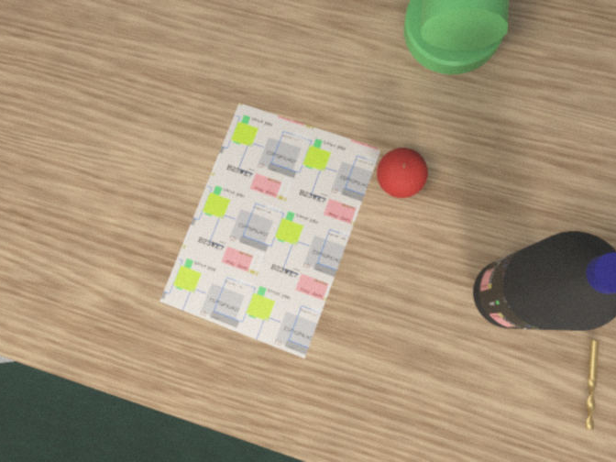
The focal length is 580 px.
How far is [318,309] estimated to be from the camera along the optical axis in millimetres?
758

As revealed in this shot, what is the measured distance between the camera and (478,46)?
730mm

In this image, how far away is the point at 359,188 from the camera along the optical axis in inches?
30.69

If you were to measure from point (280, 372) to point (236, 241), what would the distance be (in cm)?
18.3

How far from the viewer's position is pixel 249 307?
2.514 feet

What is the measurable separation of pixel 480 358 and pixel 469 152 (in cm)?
26.9

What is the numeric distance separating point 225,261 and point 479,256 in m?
0.334

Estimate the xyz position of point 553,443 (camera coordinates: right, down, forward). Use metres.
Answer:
(0.298, 0.258, 0.710)

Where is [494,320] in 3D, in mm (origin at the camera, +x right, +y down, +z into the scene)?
(223, 107, 698)

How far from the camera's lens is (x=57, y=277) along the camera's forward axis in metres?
0.795

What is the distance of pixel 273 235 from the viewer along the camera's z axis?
0.779 metres

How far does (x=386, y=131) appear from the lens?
78.9 centimetres

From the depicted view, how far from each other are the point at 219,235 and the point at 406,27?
1.231ft

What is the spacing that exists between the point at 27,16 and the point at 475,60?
0.658m

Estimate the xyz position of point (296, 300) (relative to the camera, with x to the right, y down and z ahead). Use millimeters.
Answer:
(-15, 91, 763)

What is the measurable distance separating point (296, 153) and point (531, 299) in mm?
390

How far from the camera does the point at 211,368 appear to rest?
758 mm

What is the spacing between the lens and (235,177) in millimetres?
796
